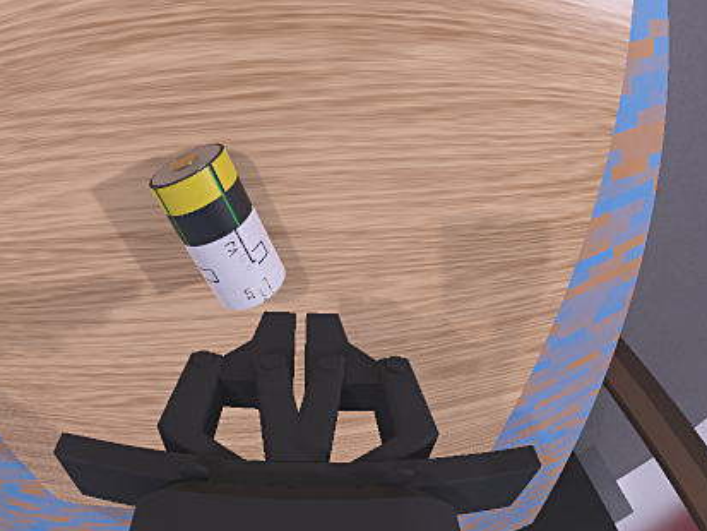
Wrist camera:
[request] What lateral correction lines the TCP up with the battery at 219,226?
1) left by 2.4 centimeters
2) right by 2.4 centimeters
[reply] 1
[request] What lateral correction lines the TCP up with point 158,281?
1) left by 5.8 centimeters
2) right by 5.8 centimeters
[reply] 1
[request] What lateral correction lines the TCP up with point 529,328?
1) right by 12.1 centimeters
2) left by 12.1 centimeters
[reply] 1
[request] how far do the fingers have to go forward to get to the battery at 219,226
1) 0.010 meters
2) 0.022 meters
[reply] 2
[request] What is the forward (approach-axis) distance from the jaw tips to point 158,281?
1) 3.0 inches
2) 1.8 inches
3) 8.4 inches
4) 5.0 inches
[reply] 2
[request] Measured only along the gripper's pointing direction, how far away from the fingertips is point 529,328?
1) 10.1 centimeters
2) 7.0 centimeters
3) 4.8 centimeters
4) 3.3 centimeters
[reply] 2
